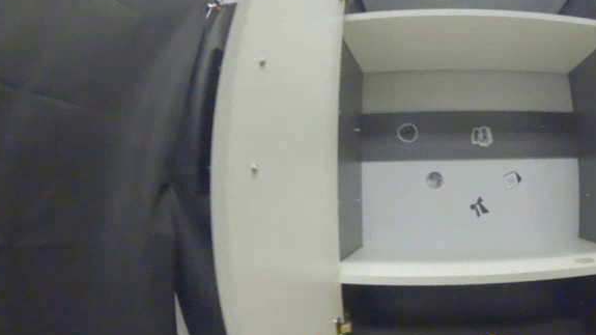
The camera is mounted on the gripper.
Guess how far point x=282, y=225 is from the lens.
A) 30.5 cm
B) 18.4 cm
A
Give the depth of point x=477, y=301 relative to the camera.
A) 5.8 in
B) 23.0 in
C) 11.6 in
B
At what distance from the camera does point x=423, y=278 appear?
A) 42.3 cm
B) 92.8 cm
A
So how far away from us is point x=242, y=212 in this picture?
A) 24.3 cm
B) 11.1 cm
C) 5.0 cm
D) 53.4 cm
A
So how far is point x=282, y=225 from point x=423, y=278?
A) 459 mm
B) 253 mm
B
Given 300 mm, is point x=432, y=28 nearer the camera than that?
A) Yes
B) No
B
